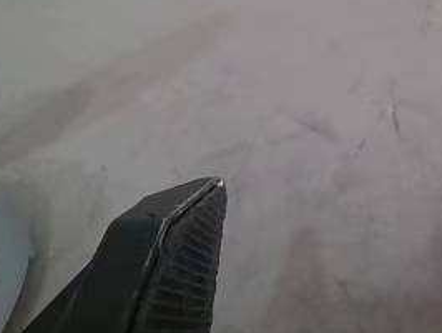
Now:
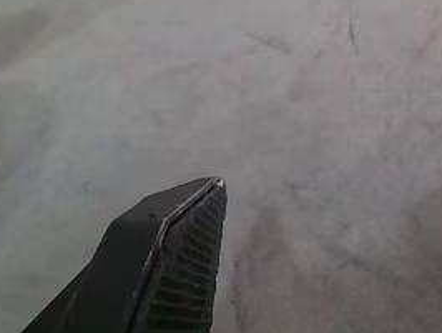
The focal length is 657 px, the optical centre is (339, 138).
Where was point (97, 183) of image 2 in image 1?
hidden
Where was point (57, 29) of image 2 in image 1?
[103, 104]
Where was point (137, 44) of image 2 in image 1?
[182, 123]
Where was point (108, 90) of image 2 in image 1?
[156, 172]
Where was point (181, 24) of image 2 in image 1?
[226, 104]
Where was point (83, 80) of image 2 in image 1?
[131, 160]
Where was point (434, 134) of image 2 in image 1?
out of view
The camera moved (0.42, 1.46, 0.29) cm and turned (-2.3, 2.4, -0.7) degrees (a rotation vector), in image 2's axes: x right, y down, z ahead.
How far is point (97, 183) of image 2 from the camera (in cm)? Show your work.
Match in image 1: hidden, so can't triangulate
Depth by eye ≈ 15.2 cm
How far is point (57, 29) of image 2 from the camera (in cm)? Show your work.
Match in image 1: (103, 104)
Lens distortion: small
Corrected for the turn = (103, 104) rotated by (2.3, -2.4, 0.7) degrees = (71, 74)
Parallax in y = 74 - 29 = 45 px
Pixels from centre = 74 - 138 = -64 px
Depth = (focal length * move down - pixels from centre * move ahead) / parallax = (657 * 1.46 - (-64) * 0.29) / 45 = (959.22 - (-18.56)) / 45 = 977.78 / 45 = 21.7 cm
